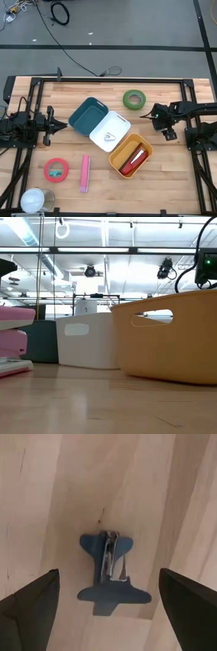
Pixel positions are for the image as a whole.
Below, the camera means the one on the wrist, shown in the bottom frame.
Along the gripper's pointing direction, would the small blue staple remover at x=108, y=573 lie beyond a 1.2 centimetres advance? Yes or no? Yes
